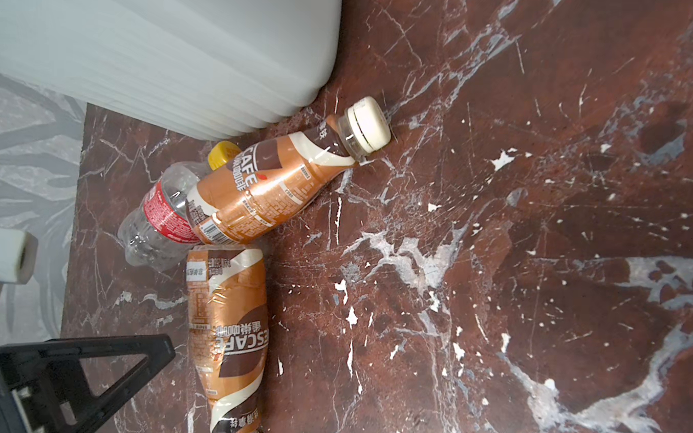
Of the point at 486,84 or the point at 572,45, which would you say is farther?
the point at 486,84

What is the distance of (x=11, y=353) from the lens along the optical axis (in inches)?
7.31

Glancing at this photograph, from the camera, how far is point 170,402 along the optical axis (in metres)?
0.37

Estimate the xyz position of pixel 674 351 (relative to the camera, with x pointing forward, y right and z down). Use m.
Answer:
(0.136, 0.148, 0.057)

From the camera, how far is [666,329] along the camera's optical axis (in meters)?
0.14

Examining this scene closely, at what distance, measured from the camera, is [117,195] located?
0.54 m

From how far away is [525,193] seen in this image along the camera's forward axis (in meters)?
0.19

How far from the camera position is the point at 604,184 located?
168mm

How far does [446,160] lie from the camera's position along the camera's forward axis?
0.742ft

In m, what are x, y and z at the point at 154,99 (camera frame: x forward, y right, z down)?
(0.280, -0.138, -0.078)

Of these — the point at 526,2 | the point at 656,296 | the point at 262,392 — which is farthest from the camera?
the point at 262,392

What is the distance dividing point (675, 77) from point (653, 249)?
79mm

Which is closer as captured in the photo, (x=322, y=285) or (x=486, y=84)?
(x=486, y=84)

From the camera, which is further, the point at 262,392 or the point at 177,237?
the point at 177,237

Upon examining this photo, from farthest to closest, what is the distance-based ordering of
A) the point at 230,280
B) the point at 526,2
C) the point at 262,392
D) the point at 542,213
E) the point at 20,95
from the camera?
the point at 20,95 > the point at 262,392 > the point at 230,280 > the point at 526,2 > the point at 542,213

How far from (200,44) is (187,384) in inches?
11.70

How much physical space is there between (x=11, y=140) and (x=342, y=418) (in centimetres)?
73.8

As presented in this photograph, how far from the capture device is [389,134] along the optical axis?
0.24 meters

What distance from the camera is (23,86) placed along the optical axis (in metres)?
0.69

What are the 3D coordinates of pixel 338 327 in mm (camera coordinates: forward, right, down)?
(254, -6, 79)

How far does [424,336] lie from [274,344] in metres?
0.14

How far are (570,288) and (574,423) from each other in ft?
0.21

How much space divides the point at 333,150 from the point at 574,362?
0.612ft
